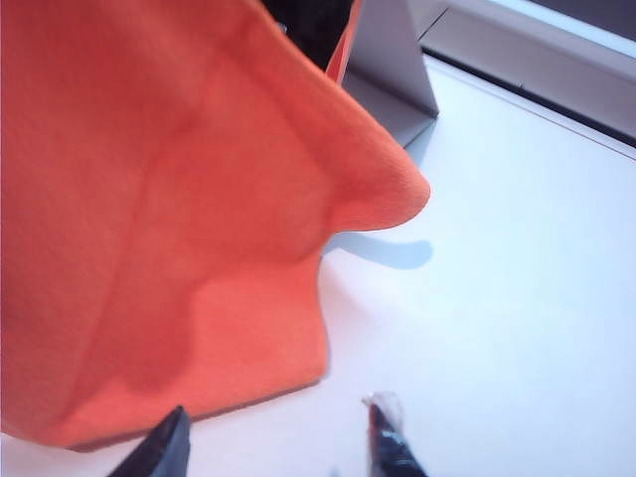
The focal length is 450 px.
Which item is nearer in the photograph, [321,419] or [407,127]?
[321,419]

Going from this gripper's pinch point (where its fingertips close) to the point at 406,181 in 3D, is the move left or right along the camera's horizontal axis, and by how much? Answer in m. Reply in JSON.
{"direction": "right", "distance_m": 0.054}

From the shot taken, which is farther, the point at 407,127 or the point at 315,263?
the point at 407,127

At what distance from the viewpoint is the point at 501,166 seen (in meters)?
0.404

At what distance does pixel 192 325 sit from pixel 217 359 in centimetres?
2.7

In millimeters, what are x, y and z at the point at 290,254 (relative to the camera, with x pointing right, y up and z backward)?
(-23, -12, -312)

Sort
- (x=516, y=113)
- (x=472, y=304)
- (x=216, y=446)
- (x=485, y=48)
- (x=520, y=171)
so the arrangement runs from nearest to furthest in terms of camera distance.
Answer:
(x=216, y=446)
(x=472, y=304)
(x=520, y=171)
(x=516, y=113)
(x=485, y=48)

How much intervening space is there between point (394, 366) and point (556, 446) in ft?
0.362

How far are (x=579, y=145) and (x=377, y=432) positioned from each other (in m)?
0.421

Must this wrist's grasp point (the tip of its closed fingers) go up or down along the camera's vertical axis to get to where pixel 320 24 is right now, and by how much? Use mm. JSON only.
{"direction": "up", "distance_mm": 142}

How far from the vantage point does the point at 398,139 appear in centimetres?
40.7

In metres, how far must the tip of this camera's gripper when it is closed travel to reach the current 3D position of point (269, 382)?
0.193

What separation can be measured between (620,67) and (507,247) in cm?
28.2

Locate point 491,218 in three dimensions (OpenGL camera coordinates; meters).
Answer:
(0.138, 0.016, -0.374)

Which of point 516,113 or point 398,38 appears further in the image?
point 516,113

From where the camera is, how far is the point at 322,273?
0.339 metres

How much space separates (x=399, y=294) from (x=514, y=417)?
0.352ft

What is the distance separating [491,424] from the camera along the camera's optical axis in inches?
11.38

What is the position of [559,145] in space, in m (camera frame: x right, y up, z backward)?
(0.219, 0.085, -0.420)

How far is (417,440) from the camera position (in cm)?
28.2

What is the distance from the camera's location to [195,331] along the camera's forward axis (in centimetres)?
28.8

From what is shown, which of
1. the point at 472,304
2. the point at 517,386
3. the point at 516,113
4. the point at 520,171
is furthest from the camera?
the point at 516,113

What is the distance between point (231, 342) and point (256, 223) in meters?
0.078

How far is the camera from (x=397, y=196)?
9.89 inches

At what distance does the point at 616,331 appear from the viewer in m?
0.327

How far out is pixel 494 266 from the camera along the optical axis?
1.148ft

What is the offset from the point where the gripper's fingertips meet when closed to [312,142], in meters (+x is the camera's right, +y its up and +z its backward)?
(0.003, 0.089, -0.152)
